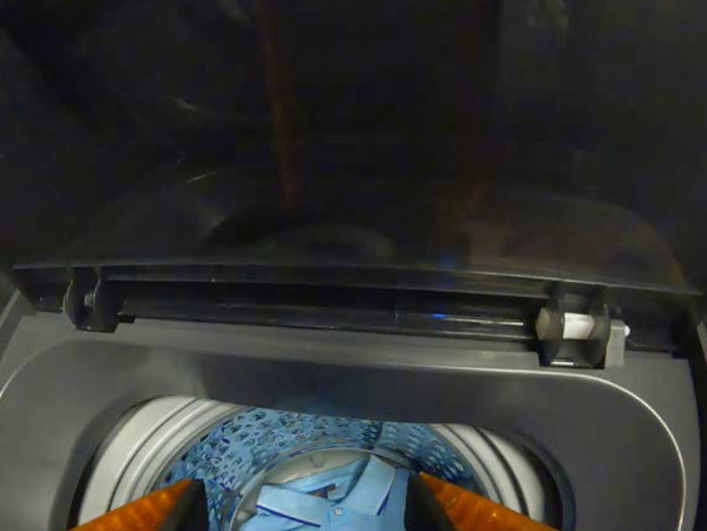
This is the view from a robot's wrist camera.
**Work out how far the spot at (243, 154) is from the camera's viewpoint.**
12.8 cm

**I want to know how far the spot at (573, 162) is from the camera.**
11.6 cm

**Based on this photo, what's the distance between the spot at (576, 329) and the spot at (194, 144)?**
17.0 cm

